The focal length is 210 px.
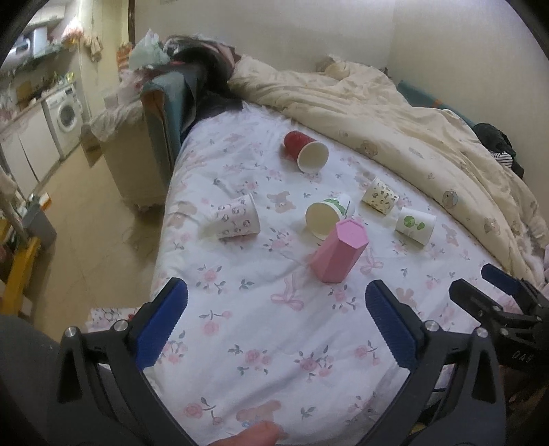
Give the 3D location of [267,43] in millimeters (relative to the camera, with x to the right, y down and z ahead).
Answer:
(-58, -1293, 1139)

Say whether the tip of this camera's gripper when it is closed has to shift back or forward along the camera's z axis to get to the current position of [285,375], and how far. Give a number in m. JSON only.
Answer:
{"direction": "forward", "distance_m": 0.076}

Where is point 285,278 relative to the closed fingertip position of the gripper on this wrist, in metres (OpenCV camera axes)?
(0.016, 0.053, 0.182)

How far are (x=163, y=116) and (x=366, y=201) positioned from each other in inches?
20.76

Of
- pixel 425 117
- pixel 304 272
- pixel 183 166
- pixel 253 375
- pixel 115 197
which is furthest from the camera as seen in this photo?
pixel 115 197

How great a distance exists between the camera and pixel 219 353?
0.697ft

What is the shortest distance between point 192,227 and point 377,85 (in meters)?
1.328

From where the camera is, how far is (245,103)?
87.2cm

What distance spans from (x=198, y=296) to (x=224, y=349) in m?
0.083

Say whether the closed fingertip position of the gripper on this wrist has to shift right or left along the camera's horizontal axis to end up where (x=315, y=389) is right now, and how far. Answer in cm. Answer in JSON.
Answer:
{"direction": "right", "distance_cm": 4.9}

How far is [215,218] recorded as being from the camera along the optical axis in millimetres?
319

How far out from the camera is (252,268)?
0.318 metres

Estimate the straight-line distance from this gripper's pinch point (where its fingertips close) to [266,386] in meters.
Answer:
0.173

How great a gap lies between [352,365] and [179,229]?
341 mm

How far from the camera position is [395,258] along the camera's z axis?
1.167 feet

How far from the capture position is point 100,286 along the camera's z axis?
0.705 m

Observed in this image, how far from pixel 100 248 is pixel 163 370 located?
103.5 centimetres

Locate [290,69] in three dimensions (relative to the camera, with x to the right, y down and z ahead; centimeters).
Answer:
(11.4, -114.5, 131.0)

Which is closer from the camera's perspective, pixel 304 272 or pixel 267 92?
pixel 304 272

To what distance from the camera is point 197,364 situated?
7.60 inches

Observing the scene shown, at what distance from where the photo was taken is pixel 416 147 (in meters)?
0.547

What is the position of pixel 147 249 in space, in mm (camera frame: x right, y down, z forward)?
(-610, 139, 868)

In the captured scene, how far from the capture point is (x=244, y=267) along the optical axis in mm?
317

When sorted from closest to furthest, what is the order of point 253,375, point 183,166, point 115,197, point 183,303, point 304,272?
1. point 183,303
2. point 253,375
3. point 304,272
4. point 183,166
5. point 115,197

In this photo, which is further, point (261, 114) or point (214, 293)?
point (261, 114)

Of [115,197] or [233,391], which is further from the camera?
[115,197]

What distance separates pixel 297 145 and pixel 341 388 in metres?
0.494
